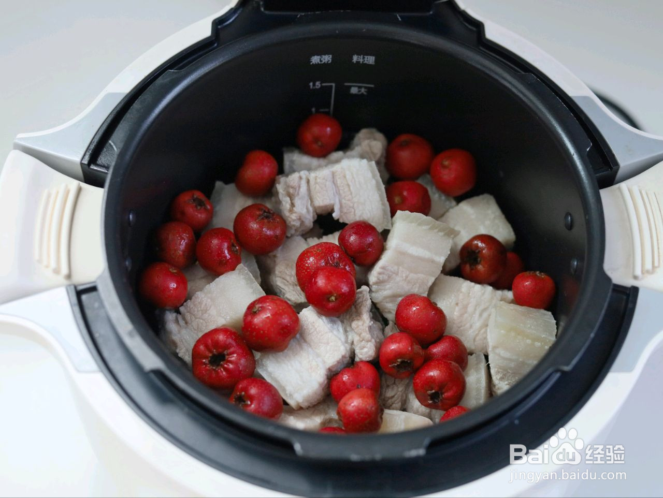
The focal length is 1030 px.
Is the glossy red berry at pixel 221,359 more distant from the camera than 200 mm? yes
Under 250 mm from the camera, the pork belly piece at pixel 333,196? no
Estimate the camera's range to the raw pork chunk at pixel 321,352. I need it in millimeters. 448 mm
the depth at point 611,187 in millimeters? 450 mm
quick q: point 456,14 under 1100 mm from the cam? yes
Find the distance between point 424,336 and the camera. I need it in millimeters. 453 mm
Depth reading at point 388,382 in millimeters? 458 mm
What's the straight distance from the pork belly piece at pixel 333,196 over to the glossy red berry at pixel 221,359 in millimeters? 103 mm
